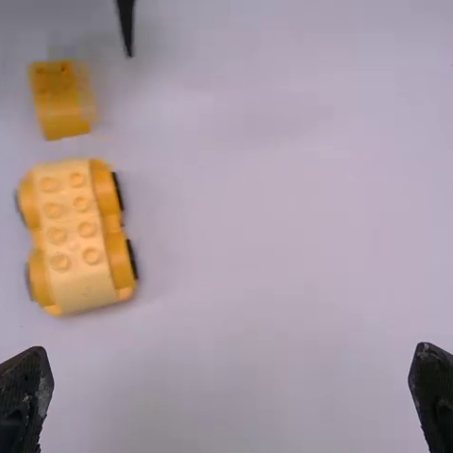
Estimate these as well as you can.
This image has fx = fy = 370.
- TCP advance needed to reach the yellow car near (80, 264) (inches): 4
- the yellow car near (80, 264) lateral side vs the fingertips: left
